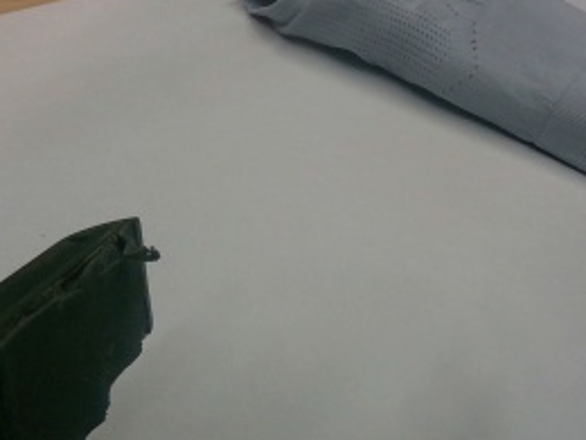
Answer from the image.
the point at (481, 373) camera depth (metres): 0.165
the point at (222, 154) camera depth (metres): 0.256
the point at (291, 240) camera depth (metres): 0.212
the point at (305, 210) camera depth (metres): 0.226
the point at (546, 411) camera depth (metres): 0.154
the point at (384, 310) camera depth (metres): 0.185
